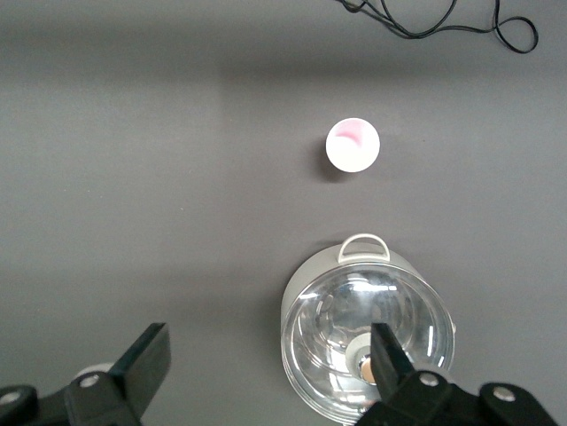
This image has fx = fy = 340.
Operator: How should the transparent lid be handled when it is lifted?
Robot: It should be lifted gently by its central knob and kept level.
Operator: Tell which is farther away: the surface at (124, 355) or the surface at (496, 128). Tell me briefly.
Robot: The more distant is the surface at (496, 128).
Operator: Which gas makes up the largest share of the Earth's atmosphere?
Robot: Nitrogen makes up the largest share of the Earth's atmosphere.
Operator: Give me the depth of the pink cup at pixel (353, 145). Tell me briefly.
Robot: I'd say 57.2 cm.
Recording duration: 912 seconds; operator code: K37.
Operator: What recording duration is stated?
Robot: The stated recording duration is 912 seconds.
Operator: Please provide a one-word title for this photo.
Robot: Cookware
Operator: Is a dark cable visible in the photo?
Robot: Yes, it is.
